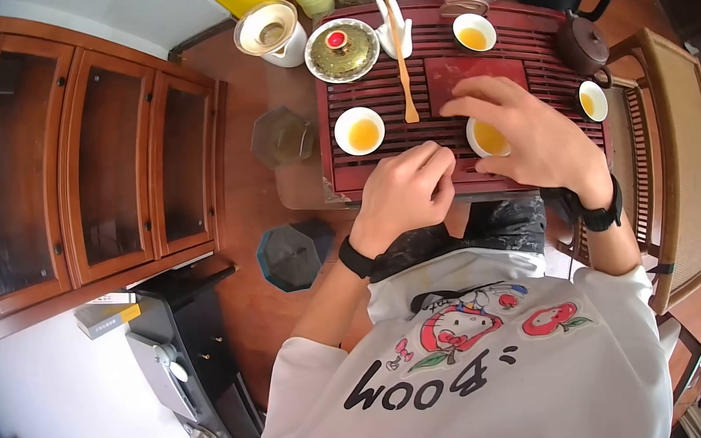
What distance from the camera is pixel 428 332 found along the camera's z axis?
0.32 metres

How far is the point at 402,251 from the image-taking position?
1.651 feet

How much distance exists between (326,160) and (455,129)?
17.0 cm

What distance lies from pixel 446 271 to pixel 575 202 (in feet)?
0.85

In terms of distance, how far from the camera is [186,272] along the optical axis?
4.300 feet

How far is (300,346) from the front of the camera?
33.8 centimetres

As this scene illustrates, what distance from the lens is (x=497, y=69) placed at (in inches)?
10.98

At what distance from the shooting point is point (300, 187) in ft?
1.33

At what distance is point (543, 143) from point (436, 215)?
0.470 ft

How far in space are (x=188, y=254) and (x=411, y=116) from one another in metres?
1.08

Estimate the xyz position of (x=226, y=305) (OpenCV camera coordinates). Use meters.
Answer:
(-0.626, 0.443, 1.234)

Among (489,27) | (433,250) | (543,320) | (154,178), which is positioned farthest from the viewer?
(154,178)

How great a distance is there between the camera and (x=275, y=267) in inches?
35.92

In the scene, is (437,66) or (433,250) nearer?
(437,66)

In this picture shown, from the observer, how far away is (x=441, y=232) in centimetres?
52.8

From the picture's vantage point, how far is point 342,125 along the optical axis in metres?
0.29

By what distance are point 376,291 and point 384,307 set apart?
0.04 metres

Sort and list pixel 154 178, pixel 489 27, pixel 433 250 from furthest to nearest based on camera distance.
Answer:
pixel 154 178 > pixel 433 250 > pixel 489 27

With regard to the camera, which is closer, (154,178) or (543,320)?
(543,320)

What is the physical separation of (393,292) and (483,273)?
168mm

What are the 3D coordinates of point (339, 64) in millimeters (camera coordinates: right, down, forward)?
(-12, -163, 254)

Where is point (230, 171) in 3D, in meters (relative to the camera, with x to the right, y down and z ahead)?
(-0.566, -0.218, 1.177)
